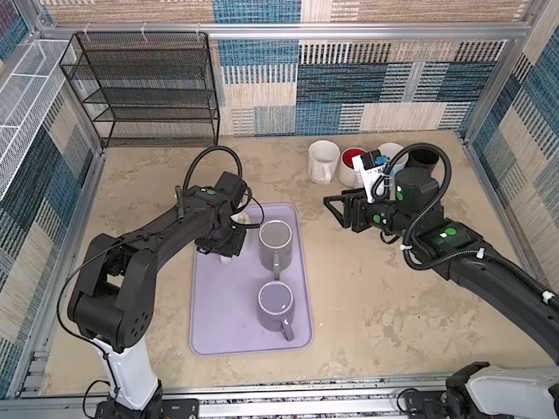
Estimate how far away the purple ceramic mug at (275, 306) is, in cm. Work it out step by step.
True size ≈ 10.7 cm
Opposite edges: (275, 279), (275, 332)
Size in pixels = 332 − 279 = 53 px
Focal length ≈ 390 px
Depth = focal length × true size ÷ size in pixels = 390 × 10.7 ÷ 53 = 78.7 cm
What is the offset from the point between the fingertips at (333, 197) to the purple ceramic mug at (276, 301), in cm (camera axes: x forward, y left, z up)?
0.4, 11.9, -21.9
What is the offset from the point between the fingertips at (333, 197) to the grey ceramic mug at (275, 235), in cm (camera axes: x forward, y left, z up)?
7.7, 12.0, -9.1
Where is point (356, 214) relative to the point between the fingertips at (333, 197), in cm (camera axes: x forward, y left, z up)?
-9.9, -2.5, -2.6
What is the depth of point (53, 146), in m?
1.031
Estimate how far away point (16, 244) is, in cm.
87.2
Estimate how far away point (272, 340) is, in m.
0.829
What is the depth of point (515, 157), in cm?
105.2
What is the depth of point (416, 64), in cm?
108.4
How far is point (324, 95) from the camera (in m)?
1.159
